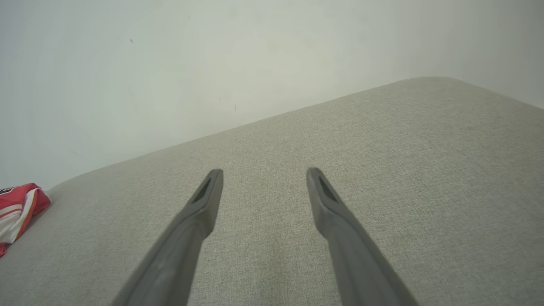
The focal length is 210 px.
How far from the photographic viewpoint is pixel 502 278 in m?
0.130

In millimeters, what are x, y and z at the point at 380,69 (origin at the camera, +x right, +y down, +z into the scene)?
(292, -267, 559)

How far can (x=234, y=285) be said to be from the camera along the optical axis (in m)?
0.176

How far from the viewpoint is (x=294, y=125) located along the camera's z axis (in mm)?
373

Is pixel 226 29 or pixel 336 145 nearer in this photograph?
pixel 336 145

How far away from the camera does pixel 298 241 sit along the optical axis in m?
0.189

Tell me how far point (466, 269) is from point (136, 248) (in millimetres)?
309

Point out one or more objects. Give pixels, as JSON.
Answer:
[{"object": "garment", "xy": [19, 208]}]

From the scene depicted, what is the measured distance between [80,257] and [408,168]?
400 mm

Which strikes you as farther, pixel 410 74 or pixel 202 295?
pixel 410 74

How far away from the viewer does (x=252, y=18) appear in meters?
0.499

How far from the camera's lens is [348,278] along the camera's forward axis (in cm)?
6.4

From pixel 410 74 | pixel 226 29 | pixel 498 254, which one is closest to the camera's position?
pixel 498 254

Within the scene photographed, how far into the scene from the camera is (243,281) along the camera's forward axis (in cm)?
17.6

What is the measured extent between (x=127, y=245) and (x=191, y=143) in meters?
0.258

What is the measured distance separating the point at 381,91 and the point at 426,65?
284 mm

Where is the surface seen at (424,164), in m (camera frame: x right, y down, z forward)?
(0.159, -0.004, 0.216)

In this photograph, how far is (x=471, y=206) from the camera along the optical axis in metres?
0.169
